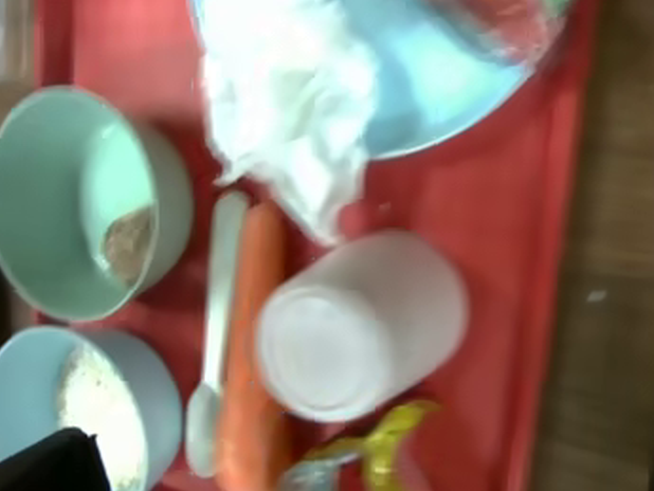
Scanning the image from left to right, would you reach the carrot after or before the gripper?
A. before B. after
A

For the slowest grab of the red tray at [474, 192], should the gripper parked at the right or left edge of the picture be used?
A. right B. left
B

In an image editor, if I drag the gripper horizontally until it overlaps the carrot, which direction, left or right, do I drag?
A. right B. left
B

